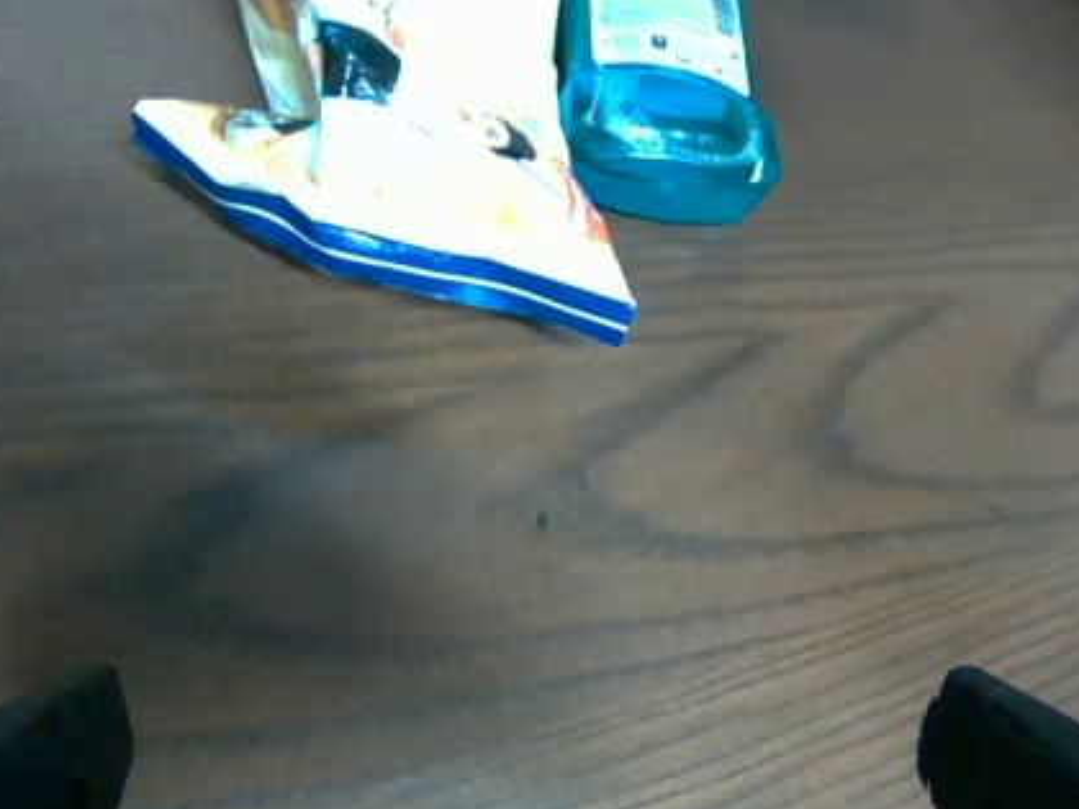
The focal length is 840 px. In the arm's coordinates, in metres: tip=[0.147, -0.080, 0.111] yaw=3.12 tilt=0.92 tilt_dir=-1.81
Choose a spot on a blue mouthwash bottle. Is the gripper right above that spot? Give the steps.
Blue mouthwash bottle: at (674, 147)
Where the gripper would land: (374, 763)
Error right in the picture ≈ 0.074 m
Error up in the picture ≈ 0.182 m
Picture right, in the arm's axes = (cos(yaw), sin(yaw)) = (cos(3.12), sin(3.12)) = (-1.000, 0.022)
Picture up, in the arm's axes = (-sin(yaw), cos(yaw)) = (-0.022, -1.000)
Move = error right * picture right + error up * picture up = 0.074 * (-1.000, 0.022) + 0.182 * (-0.022, -1.000) = (-0.078, -0.180) m
Goal = tip + move = (0.147, -0.080) + (-0.078, -0.180) = (0.069, -0.260) m
Length of the move = sqrt((-0.078)^2 + (-0.180)^2) = 0.196 m
Lined up (within 0.02 m)? 0.196 >= 0.02, so no
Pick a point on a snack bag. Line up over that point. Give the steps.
Snack bag: at (399, 175)
Where the gripper would land: (374, 763)
Error right in the picture ≈ -0.012 m (as if seen from straight overhead; perspective puts the point's pixel right of the landing spot)
Error up in the picture ≈ 0.140 m
Picture right, in the arm's axes = (cos(yaw), sin(yaw)) = (cos(3.12), sin(3.12)) = (-1.000, 0.022)
Picture up, in the arm's axes = (-sin(yaw), cos(yaw)) = (-0.022, -1.000)
Move = error right * picture right + error up * picture up = -0.012 * (-1.000, 0.022) + 0.140 * (-0.022, -1.000) = (0.009, -0.140) m
Goal = tip + move = (0.147, -0.080) + (0.009, -0.140) = (0.156, -0.220) m
Length of the move = sqrt(0.009^2 + (-0.140)^2) = 0.140 m
Lined up already (within 0.02 m)? 0.140 >= 0.02, so no
